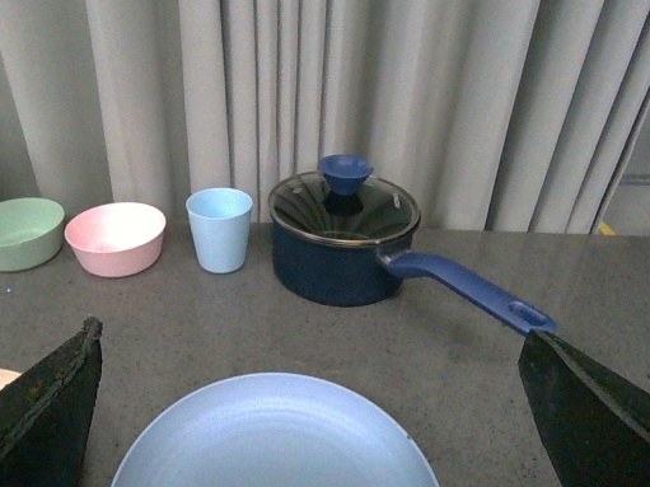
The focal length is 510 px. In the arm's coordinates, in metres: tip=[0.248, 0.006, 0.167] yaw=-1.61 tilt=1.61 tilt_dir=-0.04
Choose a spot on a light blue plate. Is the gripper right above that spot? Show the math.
Light blue plate: at (277, 454)
Going straight down, the gripper lands: below the picture
Offset right in the picture ≈ -0.006 m
Offset up in the picture ≈ 0.187 m
Picture right, in the arm's axes = (cos(yaw), sin(yaw)) = (cos(-1.61), sin(-1.61)) = (-0.039, -0.999)
Picture up, in the arm's axes = (-sin(yaw), cos(yaw)) = (0.999, -0.039)
Move = offset right × picture right + offset up × picture up = -0.006 × (-0.039, -0.999) + 0.187 × (0.999, -0.039) = (0.187, -0.001) m
New position = tip + move = (0.248, 0.006) + (0.187, -0.001) = (0.435, 0.005) m
Distance to move = √(0.187² + (-0.001)²) = 0.187 m
Lined up (within 0.02 m)? 0.187 ≥ 0.02, so no
